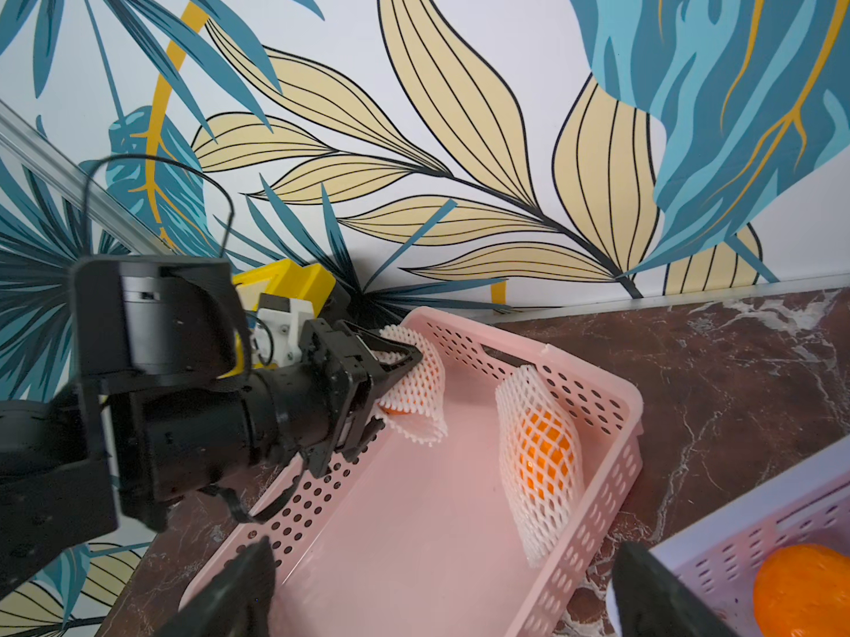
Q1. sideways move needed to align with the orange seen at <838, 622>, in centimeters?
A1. 18.4 centimeters right

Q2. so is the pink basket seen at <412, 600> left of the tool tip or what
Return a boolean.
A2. True

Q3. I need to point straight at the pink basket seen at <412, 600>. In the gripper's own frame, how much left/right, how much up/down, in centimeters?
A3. 2.4 centimeters left; 24.1 centimeters down

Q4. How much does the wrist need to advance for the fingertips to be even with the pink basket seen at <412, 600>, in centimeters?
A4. ~13.8 centimeters

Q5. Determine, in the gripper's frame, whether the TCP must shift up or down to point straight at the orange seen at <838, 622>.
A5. Down

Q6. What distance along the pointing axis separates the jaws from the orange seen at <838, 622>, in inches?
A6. ~1.8 inches

